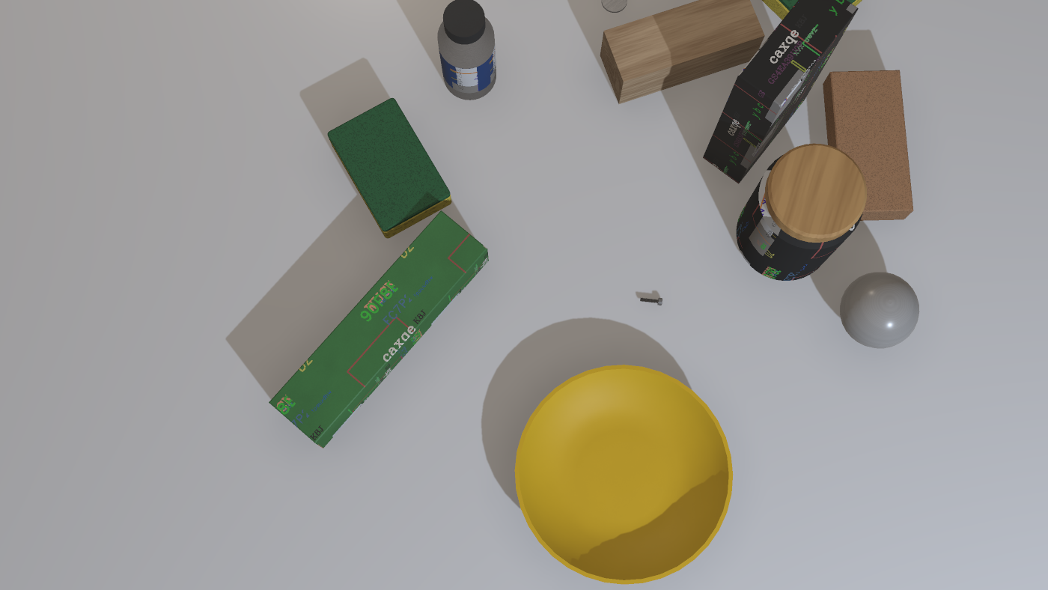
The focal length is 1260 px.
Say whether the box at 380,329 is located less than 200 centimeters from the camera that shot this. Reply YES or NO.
YES
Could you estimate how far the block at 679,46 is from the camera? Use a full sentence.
Measured from the camera, the block at 679,46 is 95.9 centimeters away.
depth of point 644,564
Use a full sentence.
The distance from the camera to point 644,564 is 90.3 centimeters.
